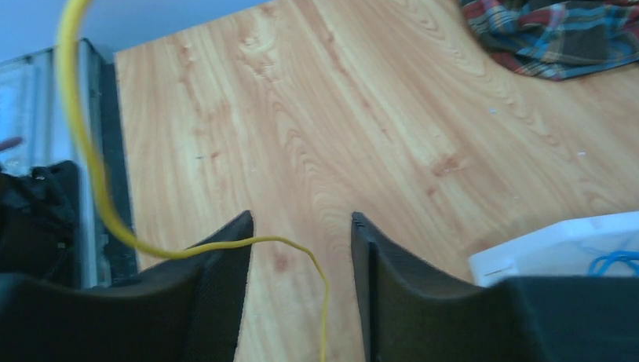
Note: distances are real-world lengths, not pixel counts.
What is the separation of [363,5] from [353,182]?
0.851 ft

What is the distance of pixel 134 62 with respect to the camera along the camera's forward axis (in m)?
0.417

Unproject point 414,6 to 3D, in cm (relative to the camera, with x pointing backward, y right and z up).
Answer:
(-41.8, 11.9, 21.8)

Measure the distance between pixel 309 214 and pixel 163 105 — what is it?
0.218 meters

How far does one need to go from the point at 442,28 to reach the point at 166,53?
13.33 inches

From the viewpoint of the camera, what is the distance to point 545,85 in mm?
339

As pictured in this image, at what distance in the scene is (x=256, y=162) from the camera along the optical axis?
12.86 inches

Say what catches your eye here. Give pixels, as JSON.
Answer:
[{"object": "yellow strand", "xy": [279, 239]}]

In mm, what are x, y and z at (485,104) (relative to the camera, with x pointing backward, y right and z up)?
(-335, 165, 77)

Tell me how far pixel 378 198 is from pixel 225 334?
0.213 meters

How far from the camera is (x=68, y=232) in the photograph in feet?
0.969

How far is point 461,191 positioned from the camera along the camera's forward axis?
292mm

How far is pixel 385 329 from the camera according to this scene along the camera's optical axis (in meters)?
0.077

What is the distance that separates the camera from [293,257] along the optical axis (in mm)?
278

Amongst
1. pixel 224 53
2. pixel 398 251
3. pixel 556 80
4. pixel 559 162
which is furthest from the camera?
pixel 224 53

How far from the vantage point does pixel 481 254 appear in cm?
22.8

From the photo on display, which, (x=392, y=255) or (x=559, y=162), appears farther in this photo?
(x=559, y=162)

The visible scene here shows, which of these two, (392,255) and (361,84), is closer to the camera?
(392,255)
